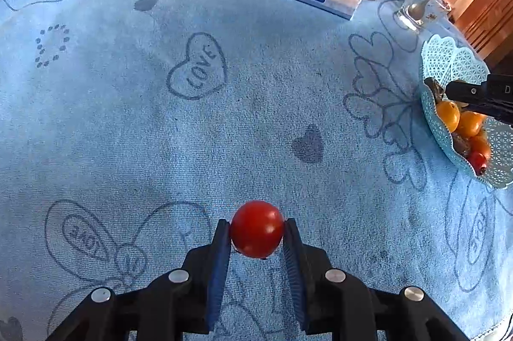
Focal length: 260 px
Q: Without touching the camera, which way should the cloth seen at (135, 92) be moved sideways so that it's centred horizontally in the frame?
A: right
Q: To end up at the red cherry tomato seen at (257, 221), does the cloth seen at (135, 92) have to move farther from the camera or closer to it?
A: closer
Q: quick one: does the cloth seen at (135, 92) move right or left to get to the red cherry tomato seen at (257, 221)?
A: right
